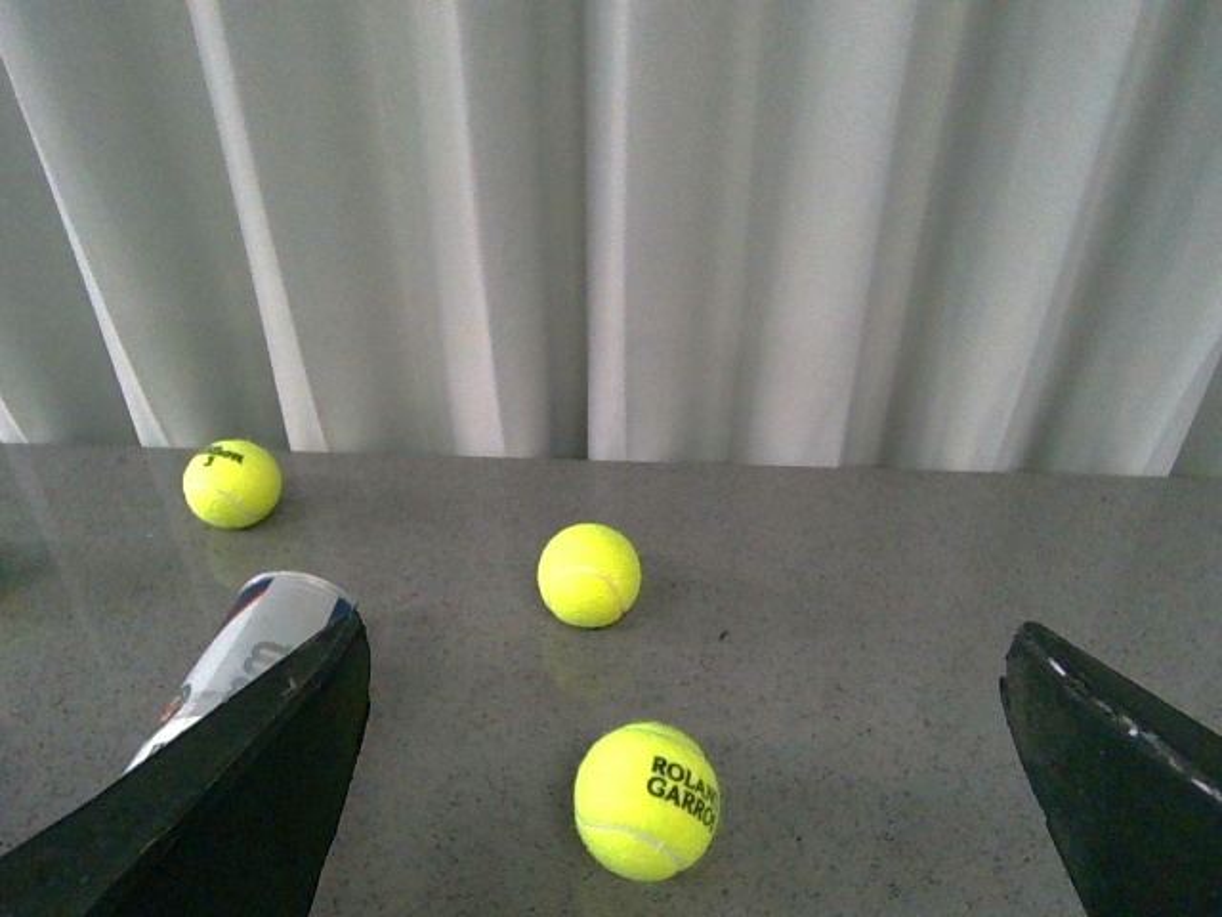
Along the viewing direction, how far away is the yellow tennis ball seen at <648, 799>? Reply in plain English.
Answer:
Roughly 0.325 m.
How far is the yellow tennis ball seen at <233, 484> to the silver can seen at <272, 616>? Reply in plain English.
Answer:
~0.223 m
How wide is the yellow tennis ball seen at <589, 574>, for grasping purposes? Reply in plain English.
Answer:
Maybe 0.065 m.
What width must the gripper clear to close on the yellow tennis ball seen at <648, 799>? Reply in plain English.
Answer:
Around 0.065 m across.
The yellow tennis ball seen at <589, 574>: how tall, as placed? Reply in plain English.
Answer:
Its top is 0.067 m up.
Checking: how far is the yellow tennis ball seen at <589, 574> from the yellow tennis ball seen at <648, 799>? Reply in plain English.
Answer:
Approximately 0.168 m.
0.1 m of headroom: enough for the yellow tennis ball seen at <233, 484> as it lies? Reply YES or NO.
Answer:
YES
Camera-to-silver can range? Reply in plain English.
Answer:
Roughly 0.386 m.
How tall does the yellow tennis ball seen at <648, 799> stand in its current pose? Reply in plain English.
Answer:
It's 0.069 m tall.
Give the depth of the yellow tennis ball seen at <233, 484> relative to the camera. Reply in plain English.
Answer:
I'd estimate 0.569 m.
